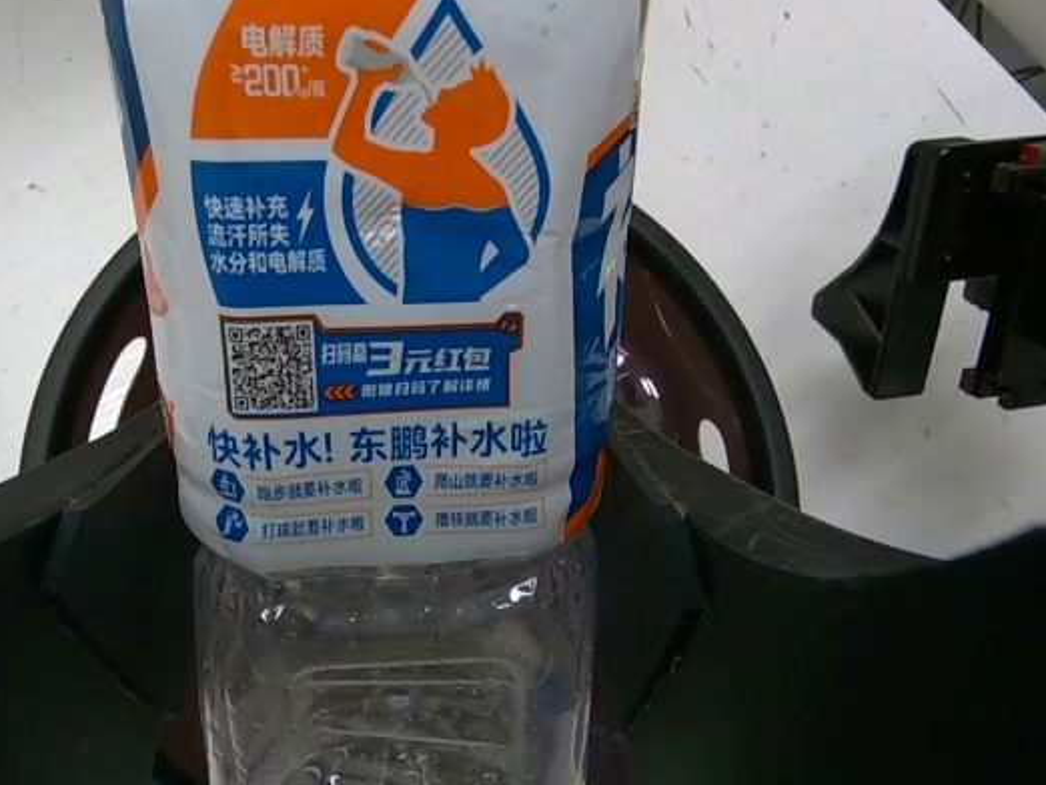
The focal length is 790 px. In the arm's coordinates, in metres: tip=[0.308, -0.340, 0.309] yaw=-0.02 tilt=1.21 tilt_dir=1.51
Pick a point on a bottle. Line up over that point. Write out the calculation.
Bottle: pixel (381, 285)
Where the gripper would land: (397, 400)
Gap right in the picture ~ -0.004 m
Gap up in the picture ~ -0.001 m
Picture right, in the arm's axes = (cos(yaw), sin(yaw)) = (cos(-0.02), sin(-0.02)) = (1.000, -0.020)
Picture up, in the arm's axes = (-sin(yaw), cos(yaw)) = (0.020, 1.000)
Move = gap right * picture right + gap up * picture up = -0.004 * (1.000, -0.020) + (-0.001) * (0.020, 1.000) = (-0.004, -0.001) m
Target = tip + move = (0.308, -0.340) + (-0.004, -0.001) = (0.304, -0.341) m
Length of the move = sqrt((-0.004)**2 + (-0.001)**2) = 0.004 m
Lined up to begin with (within 0.02 m)? 0.004 < 0.02, so yes
